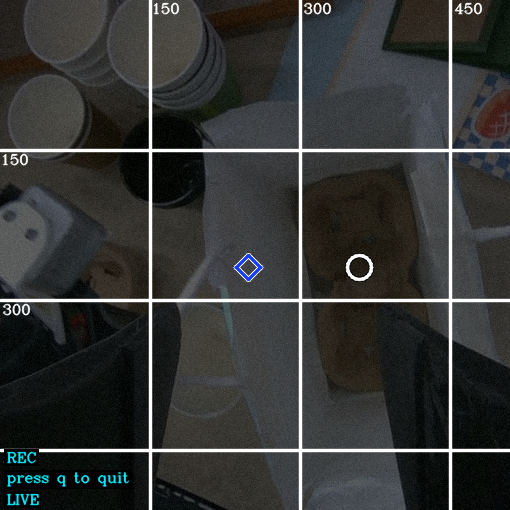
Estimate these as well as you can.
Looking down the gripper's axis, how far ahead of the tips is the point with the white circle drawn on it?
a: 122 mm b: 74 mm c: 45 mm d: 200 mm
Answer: d
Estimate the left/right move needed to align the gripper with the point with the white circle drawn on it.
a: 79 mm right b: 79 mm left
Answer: a
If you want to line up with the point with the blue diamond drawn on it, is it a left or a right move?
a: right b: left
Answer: b
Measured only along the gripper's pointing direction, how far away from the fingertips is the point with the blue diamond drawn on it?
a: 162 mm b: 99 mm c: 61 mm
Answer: b
